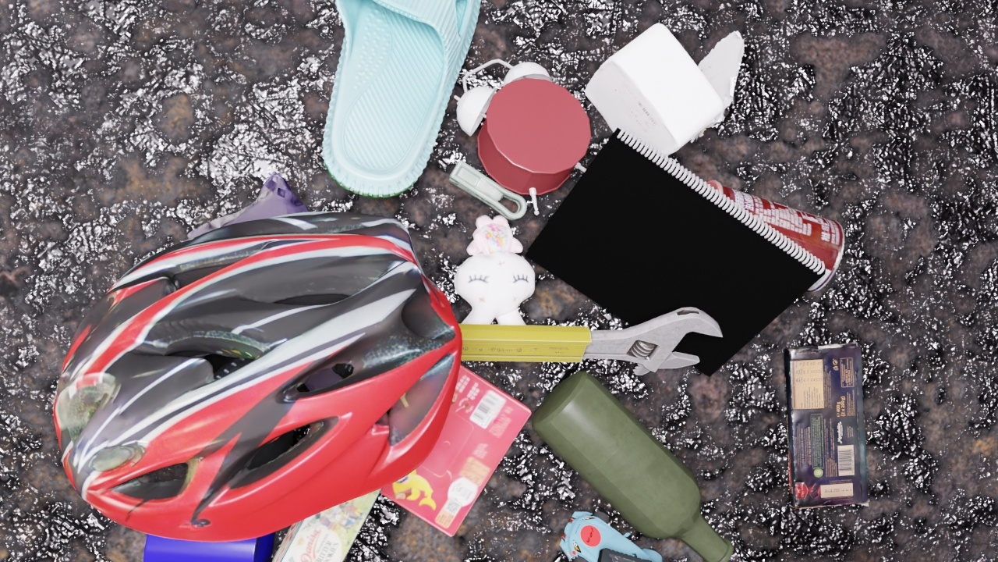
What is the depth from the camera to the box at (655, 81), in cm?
62.2
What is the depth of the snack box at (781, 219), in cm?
64.5
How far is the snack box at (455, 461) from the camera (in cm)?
64.2
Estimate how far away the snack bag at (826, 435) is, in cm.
67.5
